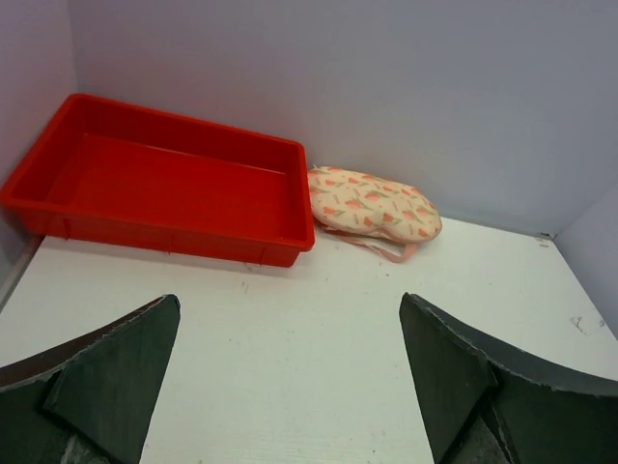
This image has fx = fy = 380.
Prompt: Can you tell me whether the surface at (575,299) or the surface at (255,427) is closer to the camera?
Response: the surface at (255,427)

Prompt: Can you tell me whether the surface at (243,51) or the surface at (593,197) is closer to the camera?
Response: the surface at (243,51)

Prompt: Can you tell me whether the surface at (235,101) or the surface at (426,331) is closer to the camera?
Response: the surface at (426,331)

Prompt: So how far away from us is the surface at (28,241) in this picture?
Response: about 54.8 cm

